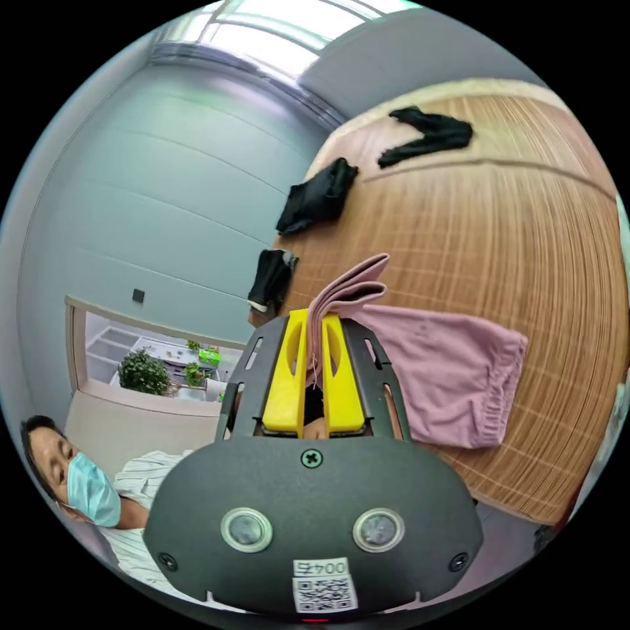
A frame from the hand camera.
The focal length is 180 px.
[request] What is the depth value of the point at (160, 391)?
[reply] 184.8 cm.
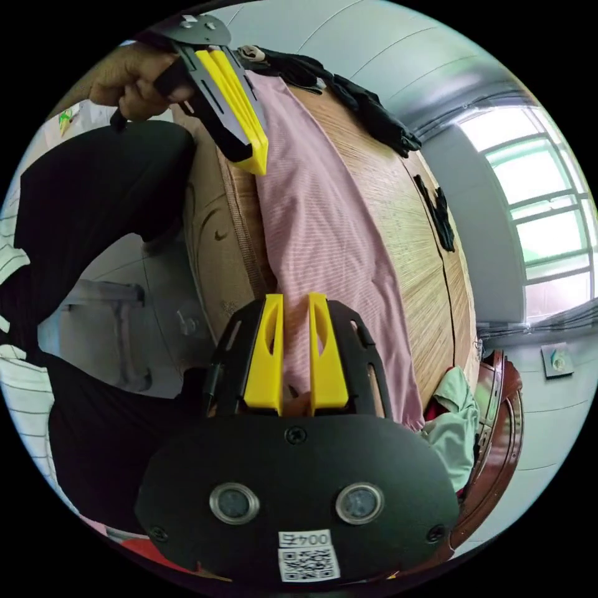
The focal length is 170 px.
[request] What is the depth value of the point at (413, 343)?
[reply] 35.3 cm.
